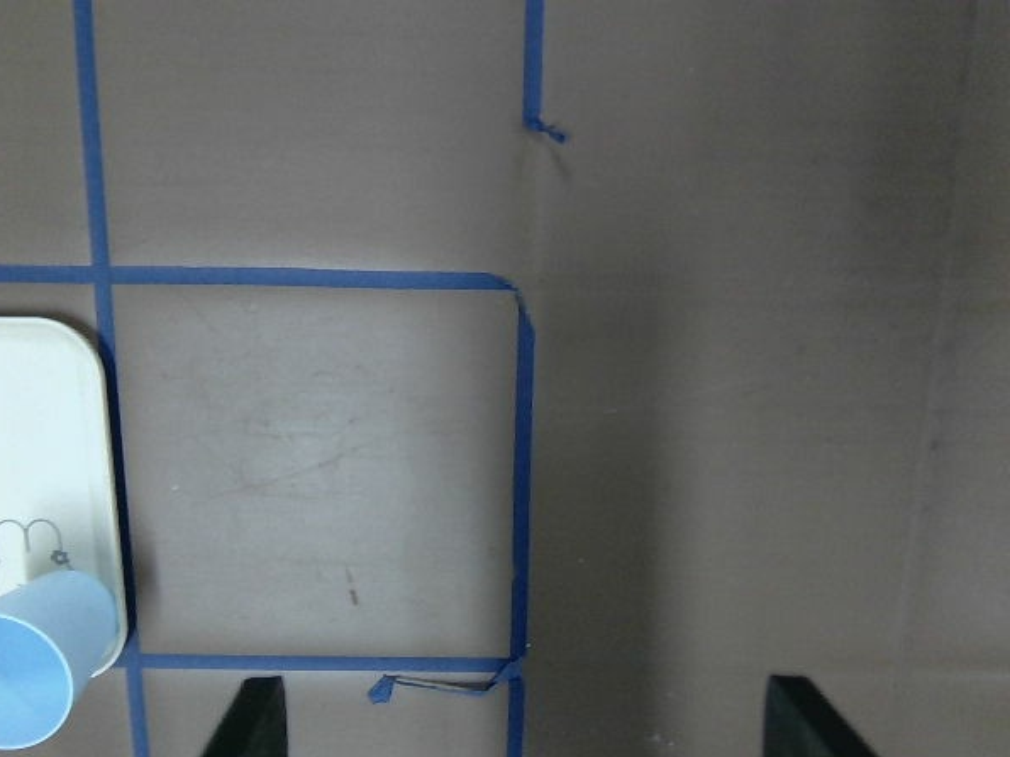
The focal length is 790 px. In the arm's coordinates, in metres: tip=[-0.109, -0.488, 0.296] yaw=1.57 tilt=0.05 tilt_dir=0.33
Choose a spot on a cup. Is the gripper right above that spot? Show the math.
Cup: at (11, 668)
Spot straight below the gripper: (488, 426)
Gap right in the image ≈ -0.279 m
Gap up in the image ≈ -0.128 m
Image right, in the arm's axes = (cos(yaw), sin(yaw)) = (cos(1.57), sin(1.57)) = (0.001, 1.000)
Image up, in the arm's axes = (-sin(yaw), cos(yaw)) = (-1.000, 0.001)
Move = gap right * image right + gap up * image up = -0.279 * (0.001, 1.000) + (-0.128) * (-1.000, 0.001) = (0.128, -0.279) m
Goal = tip + move = (-0.109, -0.488) + (0.128, -0.279) = (0.019, -0.767) m
Distance to move = sqrt(0.128^2 + (-0.279)^2) = 0.307 m
Lined up (within 0.02 m)? 0.307 >= 0.02, so no
